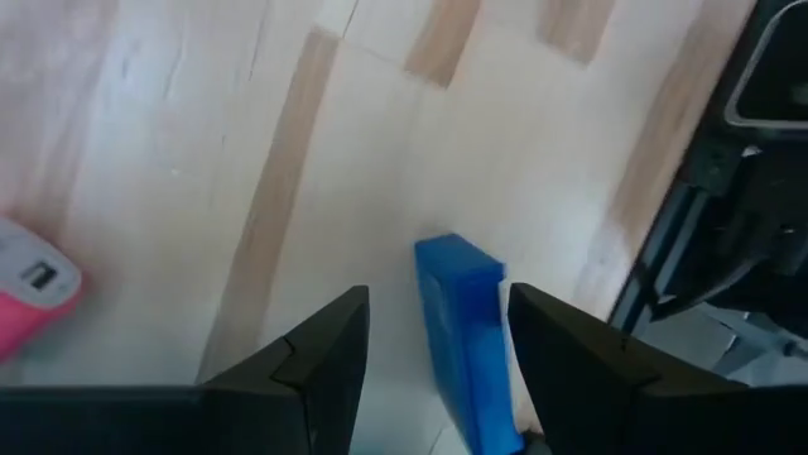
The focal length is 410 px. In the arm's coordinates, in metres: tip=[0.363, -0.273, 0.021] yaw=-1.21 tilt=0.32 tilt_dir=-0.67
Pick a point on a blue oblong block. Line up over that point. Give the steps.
Blue oblong block: at (462, 335)
Spot straight below the gripper: (444, 303)
Offset right in the image: about 0.003 m
Offset up in the image: about -0.008 m
Image right, in the arm's axes = (cos(yaw), sin(yaw)) = (cos(-1.21), sin(-1.21)) = (0.353, -0.936)
Image up, in the arm's axes = (-sin(yaw), cos(yaw)) = (0.936, 0.353)
Move = offset right * image right + offset up * image up = 0.003 * (0.353, -0.936) + (-0.008) * (0.936, 0.353) = (-0.006, -0.006) m
Goal = tip + move = (0.363, -0.273) + (-0.006, -0.006) = (0.357, -0.279) m
Distance to move = sqrt((-0.006)^2 + (-0.006)^2) = 0.008 m
Already lined up (within 0.02 m)? 0.008 < 0.02, so yes
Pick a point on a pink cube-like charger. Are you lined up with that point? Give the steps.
Pink cube-like charger: at (32, 293)
Spot straight below the gripper: (444, 303)
Offset right in the image: about -0.095 m
Offset up in the image: about 0.009 m
Image right, in the arm's axes = (cos(yaw), sin(yaw)) = (cos(-1.21), sin(-1.21)) = (0.353, -0.936)
Image up, in the arm's axes = (-sin(yaw), cos(yaw)) = (0.936, 0.353)
Move = offset right * image right + offset up * image up = -0.095 * (0.353, -0.936) + 0.009 * (0.936, 0.353) = (-0.025, 0.092) m
Goal = tip + move = (0.363, -0.273) + (-0.025, 0.092) = (0.338, -0.181) m
Distance to move = sqrt((-0.025)^2 + 0.092^2) = 0.095 m
Lined up (within 0.02 m)? 0.095 >= 0.02, so no
